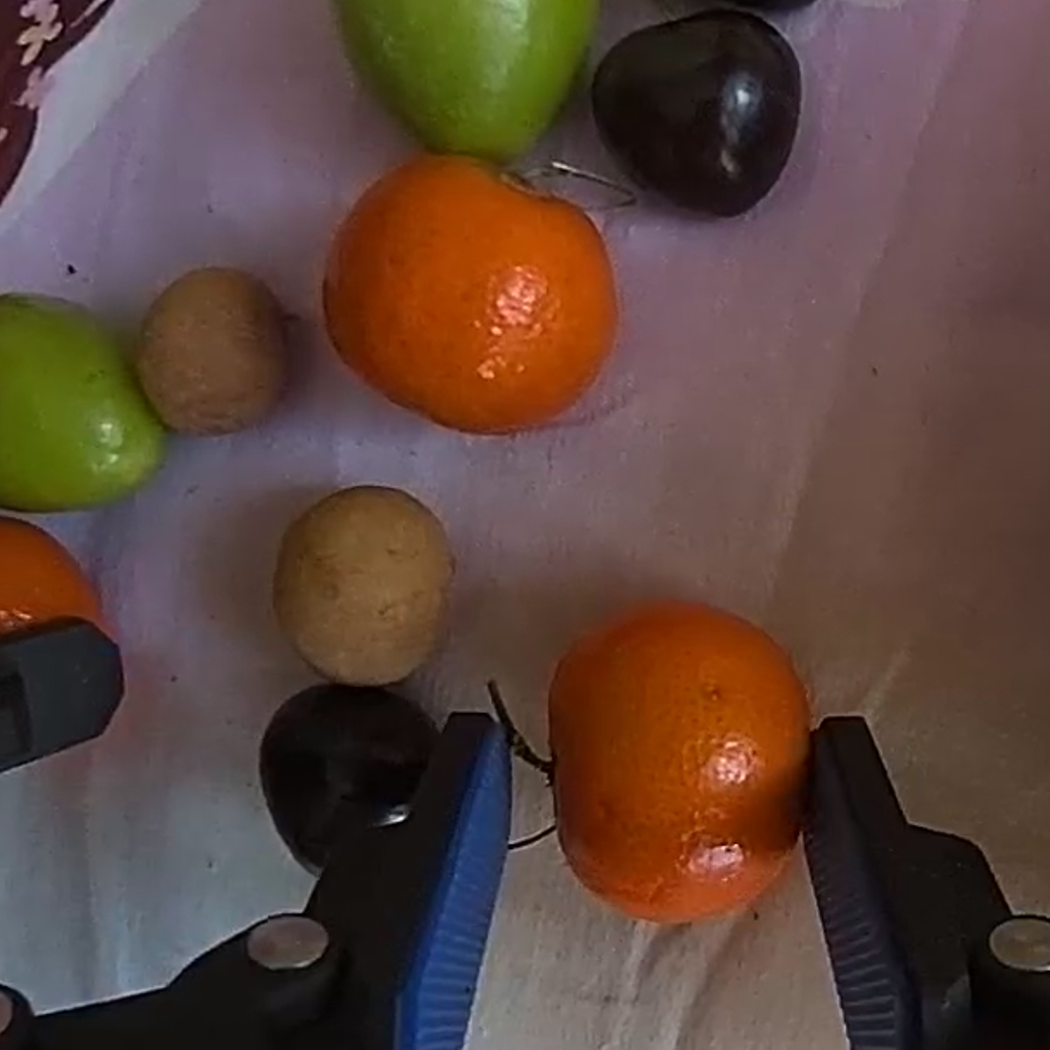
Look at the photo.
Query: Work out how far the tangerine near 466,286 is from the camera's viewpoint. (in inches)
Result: about 4.8 inches
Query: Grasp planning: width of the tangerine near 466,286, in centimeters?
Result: about 3.7 centimeters
